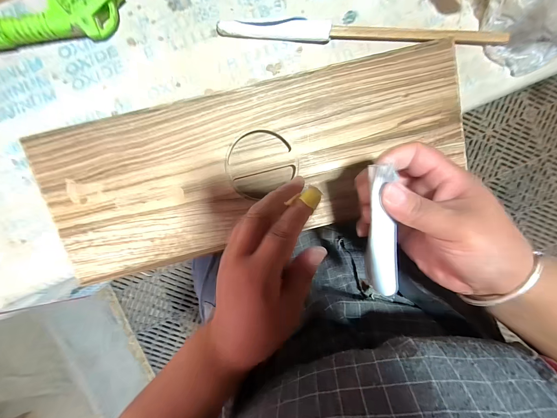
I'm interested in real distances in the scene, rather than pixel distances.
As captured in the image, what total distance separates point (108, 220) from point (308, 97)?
23.8 centimetres

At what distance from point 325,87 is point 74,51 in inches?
10.28

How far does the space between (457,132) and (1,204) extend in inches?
19.38

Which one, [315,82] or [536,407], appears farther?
[315,82]

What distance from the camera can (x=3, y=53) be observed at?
0.783 ft

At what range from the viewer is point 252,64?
0.247 metres

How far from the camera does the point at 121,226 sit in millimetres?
243

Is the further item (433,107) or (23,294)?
(23,294)

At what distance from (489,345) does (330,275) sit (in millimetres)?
160

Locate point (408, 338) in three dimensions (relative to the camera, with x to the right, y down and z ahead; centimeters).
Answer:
(10.0, 10.0, 18.0)

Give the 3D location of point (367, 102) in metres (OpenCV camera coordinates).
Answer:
(0.091, -0.108, 0.239)

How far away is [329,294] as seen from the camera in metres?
0.262

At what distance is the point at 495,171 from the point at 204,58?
4.819ft

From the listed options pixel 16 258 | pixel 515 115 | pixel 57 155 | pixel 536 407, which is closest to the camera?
pixel 536 407

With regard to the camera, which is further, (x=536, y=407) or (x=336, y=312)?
(x=336, y=312)

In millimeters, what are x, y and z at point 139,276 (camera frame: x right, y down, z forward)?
(-643, 313, 1086)

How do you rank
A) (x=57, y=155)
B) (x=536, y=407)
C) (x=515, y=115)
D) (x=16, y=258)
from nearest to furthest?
1. (x=536, y=407)
2. (x=57, y=155)
3. (x=16, y=258)
4. (x=515, y=115)

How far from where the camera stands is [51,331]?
1.057 meters

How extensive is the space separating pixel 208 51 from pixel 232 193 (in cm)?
15.0

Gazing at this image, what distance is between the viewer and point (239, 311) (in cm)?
16.9

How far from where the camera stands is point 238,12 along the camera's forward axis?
24.4 centimetres

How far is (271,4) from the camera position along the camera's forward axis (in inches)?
9.64

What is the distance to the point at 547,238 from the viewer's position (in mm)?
1273
